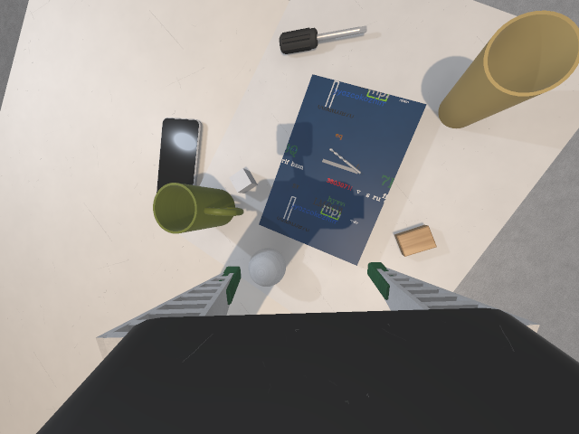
Q1. What is the distance between the camera and the screwdriver at <310, 38> (centimetres)? Number only.
A1. 29.9

Q2. Of the book at <323, 180> and the phone at <179, 151>, which is a longer way from the camera?
A2. phone

Q3. Depth of the cup at <515, 66> from the viewer (centimetres)? Number only.
A3. 22.1

